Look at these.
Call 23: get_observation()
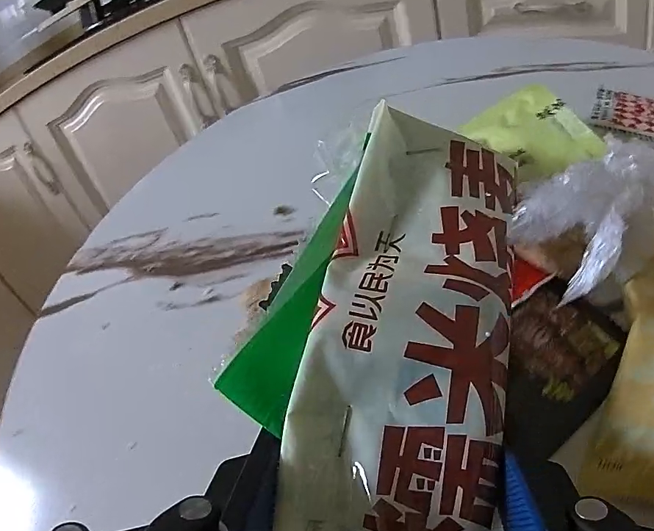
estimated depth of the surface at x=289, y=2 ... 0.665 metres.
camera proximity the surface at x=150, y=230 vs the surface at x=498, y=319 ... The surface at x=498, y=319.
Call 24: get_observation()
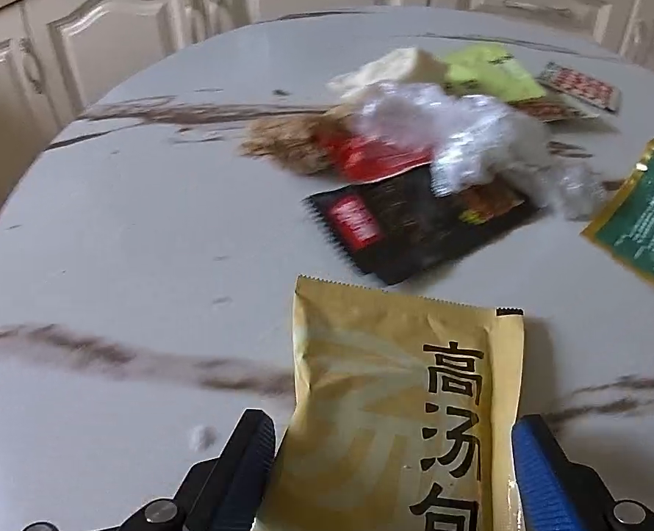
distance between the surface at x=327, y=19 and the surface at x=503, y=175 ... 0.311 metres.
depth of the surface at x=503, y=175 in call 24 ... 0.225 metres.
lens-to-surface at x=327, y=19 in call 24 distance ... 0.437 metres.
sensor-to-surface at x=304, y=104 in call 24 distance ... 0.311 metres.
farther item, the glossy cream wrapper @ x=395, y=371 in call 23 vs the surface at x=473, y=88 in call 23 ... The surface at x=473, y=88 in call 23.
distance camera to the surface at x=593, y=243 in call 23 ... 0.122 metres.
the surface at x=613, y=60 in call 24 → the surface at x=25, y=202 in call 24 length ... 0.548 metres.
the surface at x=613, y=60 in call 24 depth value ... 0.399 metres.
